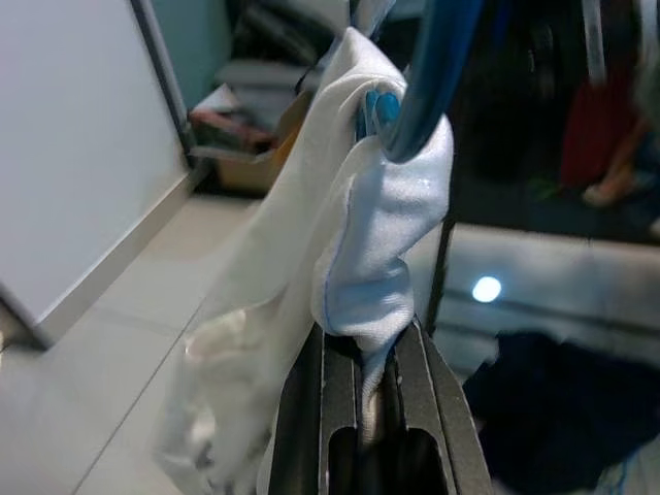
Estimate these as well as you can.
Operator: distance from camera to the spot at pixel (381, 245), in m? No need to be exact.
Robot: Around 0.07 meters
Operator: For this image, determine the depth of the spot at pixel (347, 396). Answer in m. No need to be exact.
Robot: Around 0.07 meters
Operator: Camera distance of the spot at pixel (554, 474), in m? No need to be exact.
Robot: Around 0.79 meters
Operator: What distance is the spot at pixel (321, 402) from the camera at, in m? No need to be exact.
Robot: Around 0.07 meters
Operator: Let me know the depth of the spot at pixel (388, 315). Answer in m. No need to be exact.
Robot: Around 0.08 meters
Operator: What is the direct line distance between the spot at pixel (554, 474) and the spot at pixel (399, 127), in m? No need to be exact.
Robot: Around 0.95 meters
